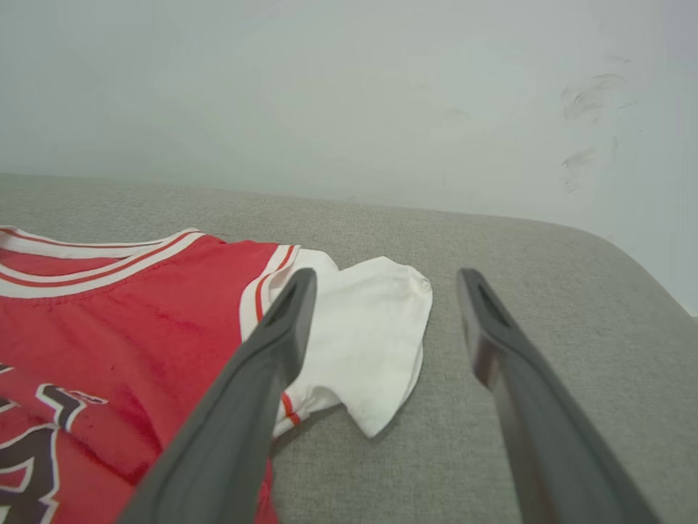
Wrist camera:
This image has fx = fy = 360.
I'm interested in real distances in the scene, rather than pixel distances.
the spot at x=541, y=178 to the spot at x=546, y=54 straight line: 180 millimeters
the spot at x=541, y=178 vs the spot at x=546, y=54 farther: The spot at x=541, y=178
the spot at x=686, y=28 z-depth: 402 millimeters
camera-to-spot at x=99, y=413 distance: 174 millimeters
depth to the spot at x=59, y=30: 493 millimeters
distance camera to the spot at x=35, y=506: 143 millimeters
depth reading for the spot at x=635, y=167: 512 millimeters
